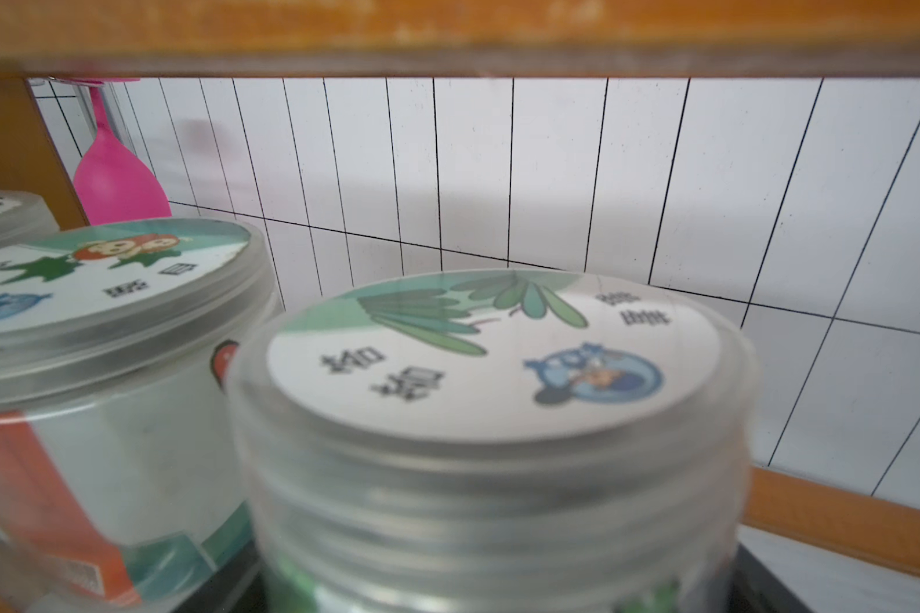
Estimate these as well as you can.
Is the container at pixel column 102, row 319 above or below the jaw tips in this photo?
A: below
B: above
B: above
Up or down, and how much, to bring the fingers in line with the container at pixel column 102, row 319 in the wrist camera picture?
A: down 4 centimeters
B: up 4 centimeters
B: up 4 centimeters
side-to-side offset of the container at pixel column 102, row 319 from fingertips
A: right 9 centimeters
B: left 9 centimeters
B: left 9 centimeters
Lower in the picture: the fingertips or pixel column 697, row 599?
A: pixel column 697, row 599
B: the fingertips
A: pixel column 697, row 599
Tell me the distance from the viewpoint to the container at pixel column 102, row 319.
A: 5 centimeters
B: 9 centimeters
B: 9 centimeters
